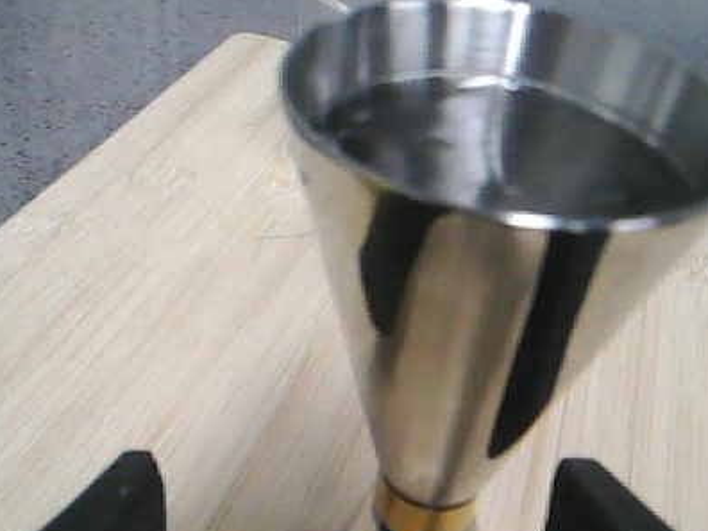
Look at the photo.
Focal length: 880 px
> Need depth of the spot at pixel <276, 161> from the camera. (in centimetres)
It's about 28.5 cm away.
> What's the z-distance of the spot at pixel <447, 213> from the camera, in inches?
Roughly 2.8 in.
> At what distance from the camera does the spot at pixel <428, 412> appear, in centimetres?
Estimated at 9.5 cm.
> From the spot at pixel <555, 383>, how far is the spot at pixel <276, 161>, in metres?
About 0.204 m.
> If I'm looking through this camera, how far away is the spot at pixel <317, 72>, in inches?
Maybe 3.7 in.
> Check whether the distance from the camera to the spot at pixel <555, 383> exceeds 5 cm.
Yes.
